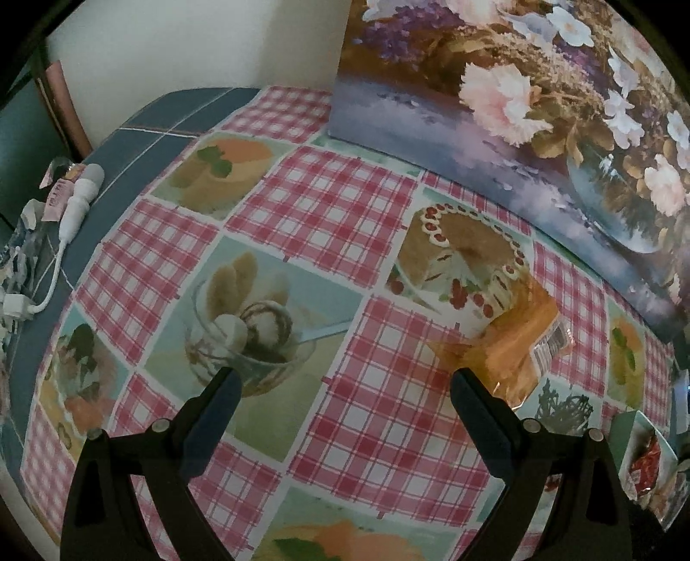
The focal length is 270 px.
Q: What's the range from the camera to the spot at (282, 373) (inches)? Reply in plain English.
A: Seen from the camera, the spot at (282, 373) lies at a depth of 5.8 inches.
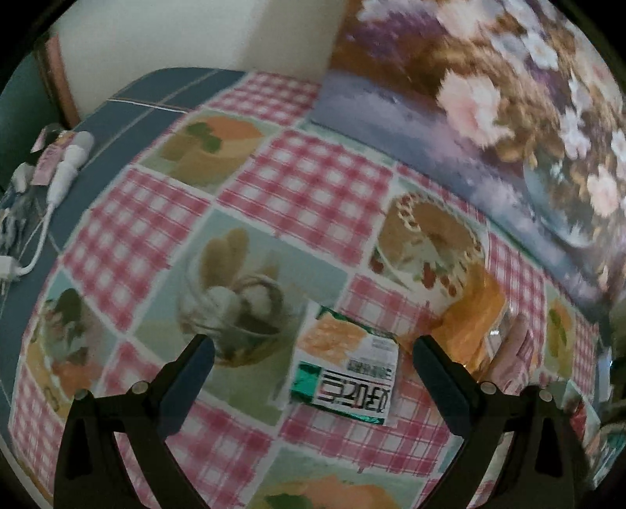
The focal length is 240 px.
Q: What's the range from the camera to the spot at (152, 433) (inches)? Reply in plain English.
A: Seen from the camera, the spot at (152, 433) lies at a depth of 1.7 inches.
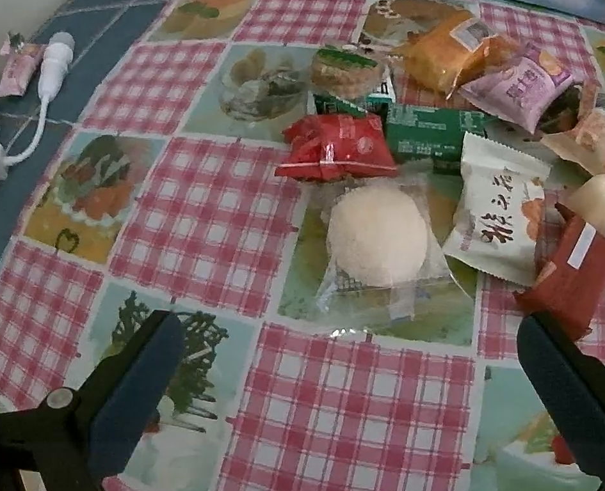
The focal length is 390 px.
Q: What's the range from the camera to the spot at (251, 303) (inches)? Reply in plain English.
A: Seen from the camera, the spot at (251, 303) lies at a depth of 9.1 inches.
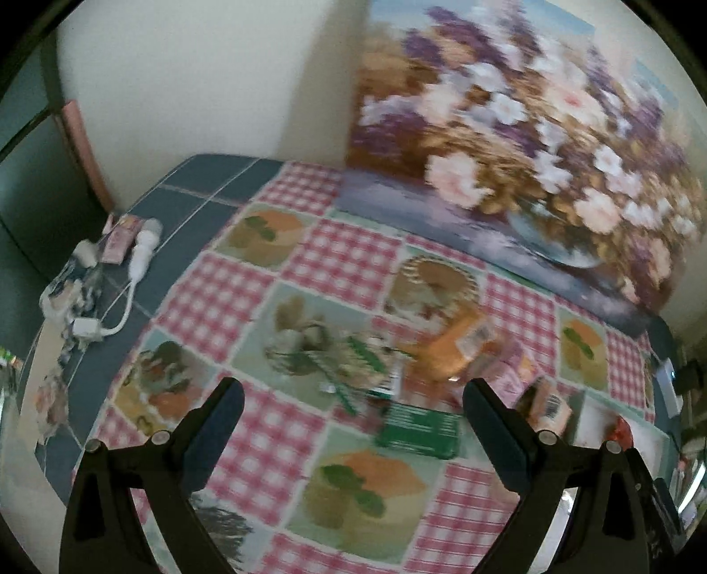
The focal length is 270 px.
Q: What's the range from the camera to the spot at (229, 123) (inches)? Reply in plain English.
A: Seen from the camera, the spot at (229, 123) lies at a depth of 18.3 inches.
